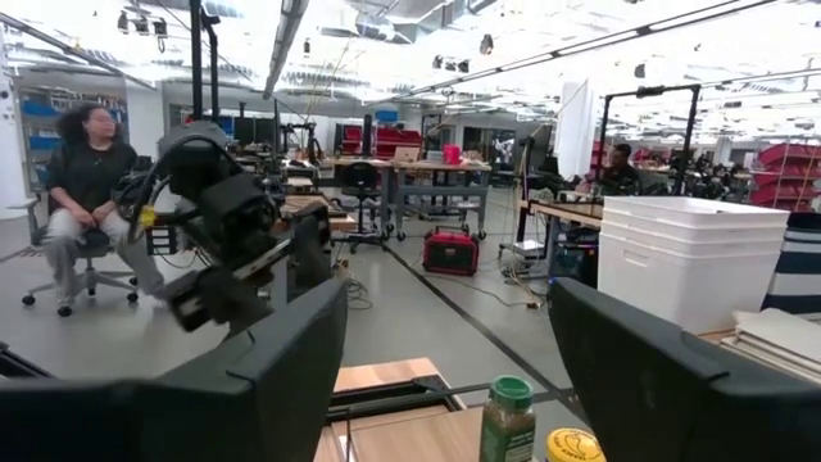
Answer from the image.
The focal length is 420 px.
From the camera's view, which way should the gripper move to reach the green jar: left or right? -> right
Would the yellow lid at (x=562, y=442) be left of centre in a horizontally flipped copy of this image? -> yes
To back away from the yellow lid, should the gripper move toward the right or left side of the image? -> left
